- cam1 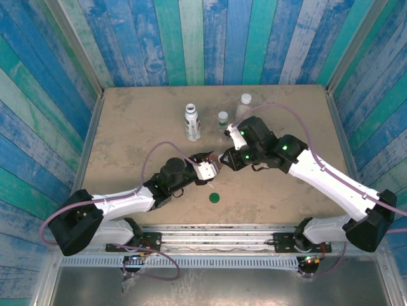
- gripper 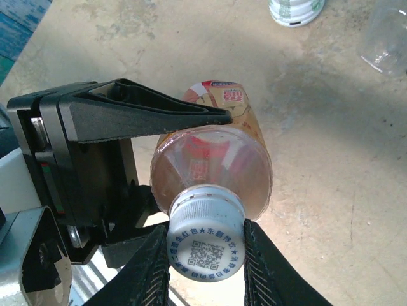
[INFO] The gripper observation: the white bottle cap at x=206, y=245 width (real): 26 mm.
